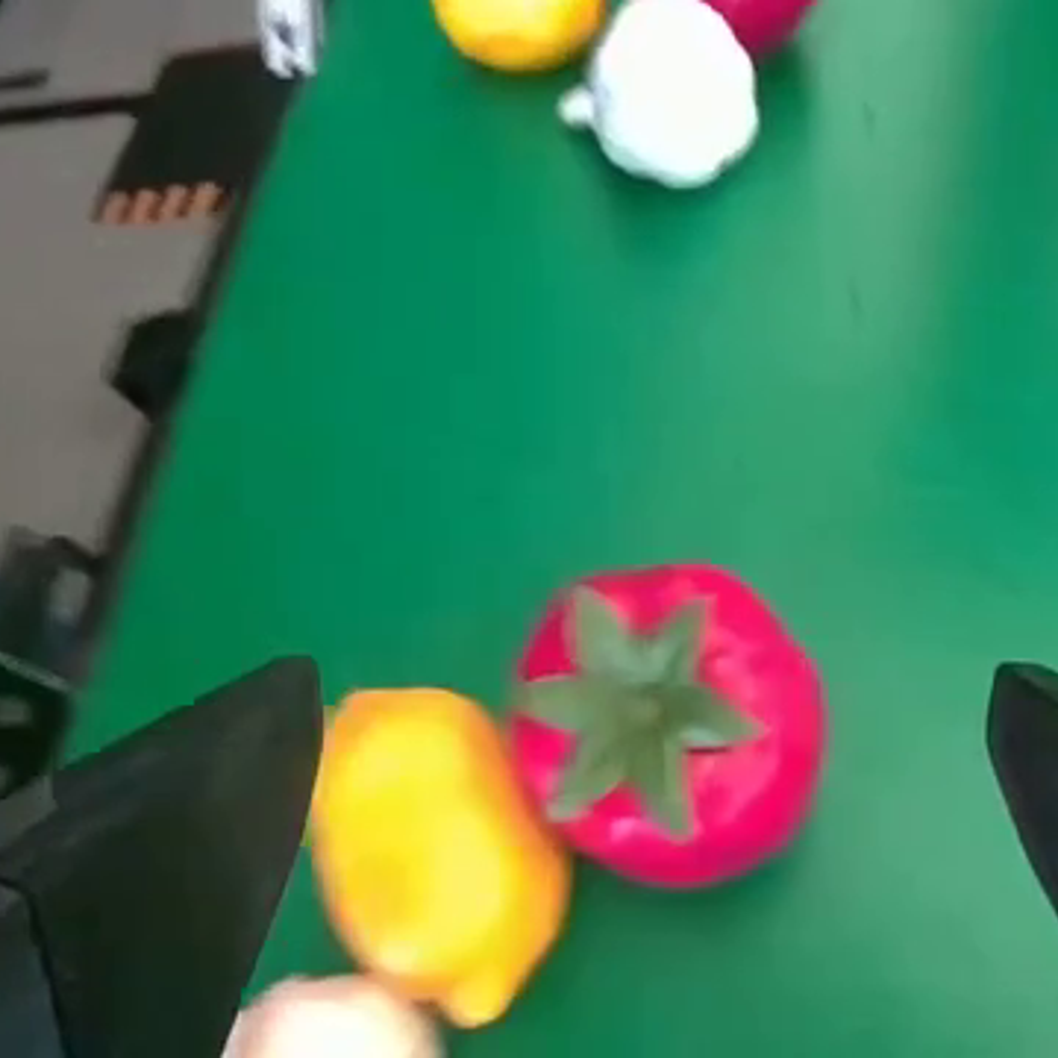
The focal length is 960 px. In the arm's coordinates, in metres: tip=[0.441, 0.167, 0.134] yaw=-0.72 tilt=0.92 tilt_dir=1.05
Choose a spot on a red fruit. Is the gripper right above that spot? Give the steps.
Red fruit: pixel (665, 724)
Where the gripper would land: (742, 874)
Gap right in the image: about -0.010 m
Gap up in the image: about 0.022 m
Image right, in the arm's axes = (cos(yaw), sin(yaw)) = (cos(-0.72), sin(-0.72)) = (0.752, -0.659)
Image up, in the arm's axes = (-sin(yaw), cos(yaw)) = (0.659, 0.752)
Move = gap right * image right + gap up * image up = -0.010 * (0.752, -0.659) + 0.022 * (0.659, 0.752) = (0.007, 0.023) m
New position = tip + move = (0.441, 0.167) + (0.007, 0.023) = (0.448, 0.190) m
Length of the move = sqrt(0.007^2 + 0.023^2) = 0.024 m
Lined up (within 0.02 m)? 0.024 >= 0.02, so no
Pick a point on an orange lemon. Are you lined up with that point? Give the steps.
Orange lemon: pixel (430, 856)
Where the gripper would land: (742, 874)
Gap right in the image: about -0.061 m
Gap up in the image: about 0.003 m
Image right, in the arm's axes = (cos(yaw), sin(yaw)) = (cos(-0.72), sin(-0.72)) = (0.752, -0.659)
Image up, in the arm's axes = (-sin(yaw), cos(yaw)) = (0.659, 0.752)
Move = gap right * image right + gap up * image up = -0.061 * (0.752, -0.659) + 0.003 * (0.659, 0.752) = (-0.044, 0.042) m
New position = tip + move = (0.441, 0.167) + (-0.044, 0.042) = (0.397, 0.209) m
Length of the move = sqrt((-0.044)^2 + 0.042^2) = 0.061 m
Lined up (within 0.02 m)? 0.061 >= 0.02, so no
